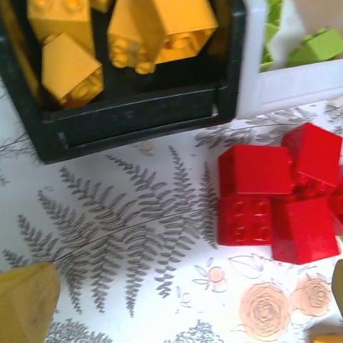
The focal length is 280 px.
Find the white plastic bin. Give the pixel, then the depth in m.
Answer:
[303, 79], 0.182 m

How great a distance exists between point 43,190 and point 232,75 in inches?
5.31

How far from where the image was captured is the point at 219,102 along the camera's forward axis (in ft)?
0.546

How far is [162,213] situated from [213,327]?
0.081 metres

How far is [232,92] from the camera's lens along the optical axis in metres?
0.165

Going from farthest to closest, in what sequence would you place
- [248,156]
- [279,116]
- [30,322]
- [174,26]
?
[279,116], [248,156], [174,26], [30,322]

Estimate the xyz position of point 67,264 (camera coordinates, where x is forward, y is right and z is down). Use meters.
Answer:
(0.172, -0.063, 0.056)

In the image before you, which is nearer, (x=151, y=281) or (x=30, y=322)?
(x=30, y=322)

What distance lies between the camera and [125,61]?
193mm

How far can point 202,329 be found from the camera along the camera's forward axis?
17.7cm

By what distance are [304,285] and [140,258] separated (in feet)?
0.395

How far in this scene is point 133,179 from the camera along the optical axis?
190 millimetres

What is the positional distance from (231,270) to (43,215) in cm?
12.7

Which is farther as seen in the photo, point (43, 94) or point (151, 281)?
point (151, 281)

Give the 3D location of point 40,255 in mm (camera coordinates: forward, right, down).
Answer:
(171, -78, 51)

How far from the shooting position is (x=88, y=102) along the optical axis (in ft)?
0.627

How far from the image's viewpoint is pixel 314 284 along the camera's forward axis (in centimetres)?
19.5

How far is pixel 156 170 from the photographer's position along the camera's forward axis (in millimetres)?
194
